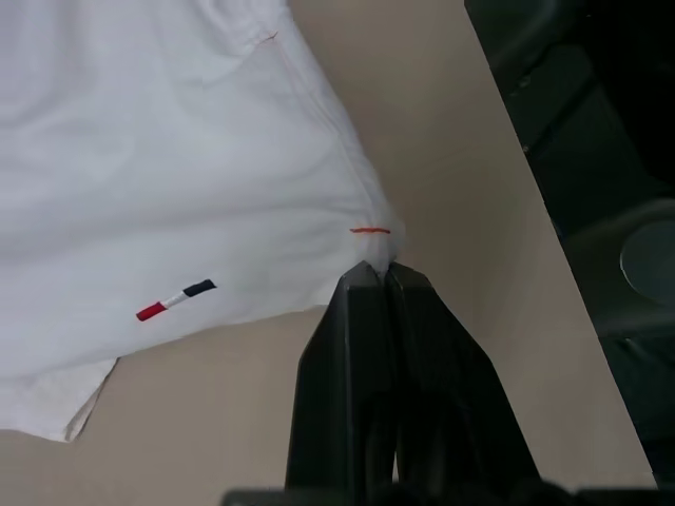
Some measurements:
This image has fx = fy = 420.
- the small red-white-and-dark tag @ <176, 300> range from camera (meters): 0.18
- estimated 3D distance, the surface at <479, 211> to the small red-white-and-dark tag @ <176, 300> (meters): 0.13
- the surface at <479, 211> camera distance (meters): 0.17
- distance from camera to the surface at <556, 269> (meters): 0.16
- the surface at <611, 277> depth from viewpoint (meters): 0.28
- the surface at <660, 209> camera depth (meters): 0.27
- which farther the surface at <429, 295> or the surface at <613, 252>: surface at <613, 252>
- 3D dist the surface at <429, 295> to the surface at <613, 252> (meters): 0.27
